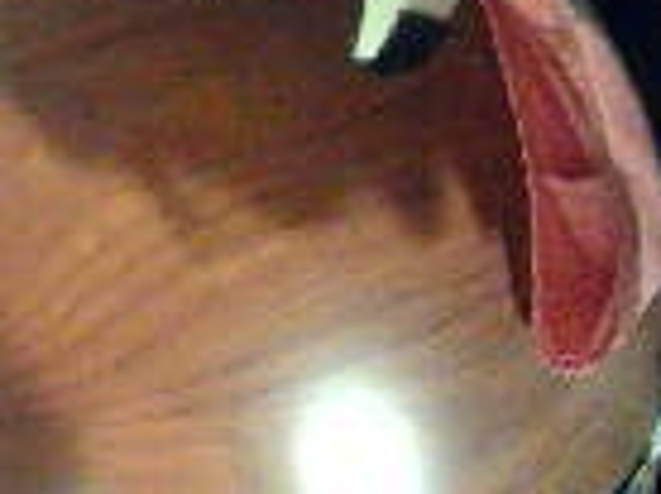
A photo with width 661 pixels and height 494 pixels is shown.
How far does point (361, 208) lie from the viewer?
9.9cm

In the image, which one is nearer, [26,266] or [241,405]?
[26,266]

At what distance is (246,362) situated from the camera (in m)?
0.09

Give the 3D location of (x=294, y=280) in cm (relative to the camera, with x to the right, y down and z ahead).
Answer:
(-0.9, 0.8, 9.5)

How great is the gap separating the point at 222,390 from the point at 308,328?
2.7cm

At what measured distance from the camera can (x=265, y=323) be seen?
0.09 meters

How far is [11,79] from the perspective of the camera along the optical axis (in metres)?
0.07

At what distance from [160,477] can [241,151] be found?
0.09 meters

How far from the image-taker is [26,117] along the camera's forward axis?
7.0 centimetres

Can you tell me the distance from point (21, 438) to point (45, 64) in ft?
0.38

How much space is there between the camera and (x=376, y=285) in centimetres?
10.2

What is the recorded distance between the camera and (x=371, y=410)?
10.6 cm

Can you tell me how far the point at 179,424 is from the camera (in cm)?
8.9

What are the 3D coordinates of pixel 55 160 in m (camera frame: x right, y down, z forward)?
(-0.062, -0.026, 0.073)

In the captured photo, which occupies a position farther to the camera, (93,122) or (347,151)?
(347,151)

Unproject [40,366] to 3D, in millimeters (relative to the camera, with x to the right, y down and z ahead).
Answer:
(-75, 33, 74)

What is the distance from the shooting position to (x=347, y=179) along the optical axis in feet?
0.32

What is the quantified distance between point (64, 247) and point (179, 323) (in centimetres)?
3.7

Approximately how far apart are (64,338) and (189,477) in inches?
2.26
